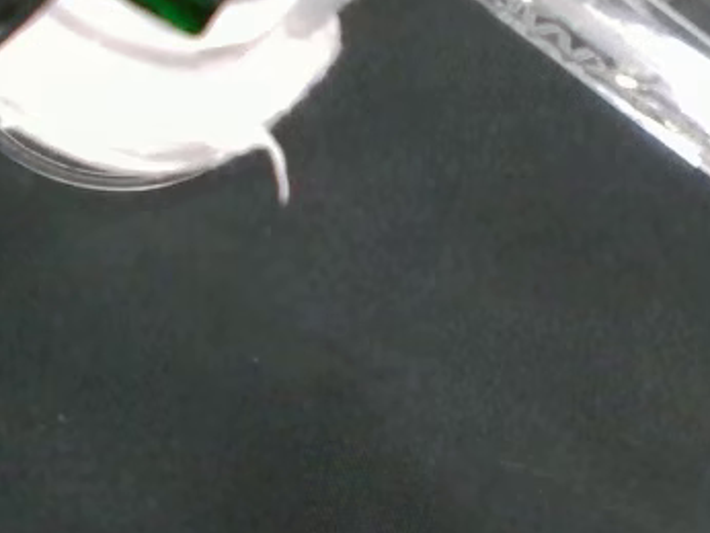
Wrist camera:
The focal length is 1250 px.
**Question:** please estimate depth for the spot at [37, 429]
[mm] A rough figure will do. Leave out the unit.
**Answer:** 213

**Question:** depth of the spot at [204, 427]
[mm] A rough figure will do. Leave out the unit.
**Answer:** 218

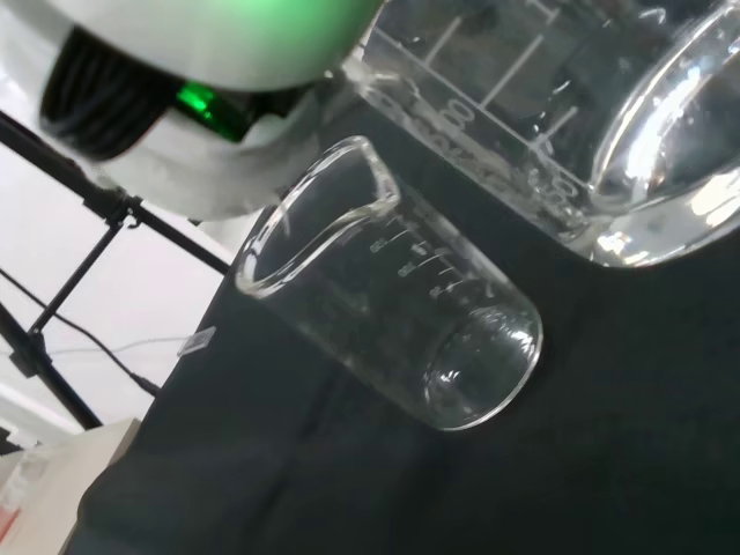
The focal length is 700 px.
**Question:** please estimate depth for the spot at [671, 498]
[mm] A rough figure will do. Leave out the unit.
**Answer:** 187

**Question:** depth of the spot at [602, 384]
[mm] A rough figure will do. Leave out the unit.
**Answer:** 227

